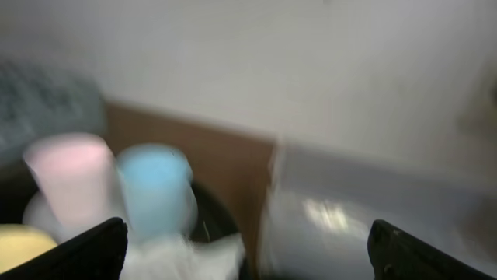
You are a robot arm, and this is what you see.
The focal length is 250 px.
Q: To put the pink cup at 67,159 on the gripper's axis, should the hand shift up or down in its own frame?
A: Shift down.
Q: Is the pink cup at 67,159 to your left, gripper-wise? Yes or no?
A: yes
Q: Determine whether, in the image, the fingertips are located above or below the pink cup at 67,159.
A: In the image, the fingertips are below the pink cup at 67,159.
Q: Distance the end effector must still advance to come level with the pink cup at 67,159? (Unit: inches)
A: 7.6 in more.
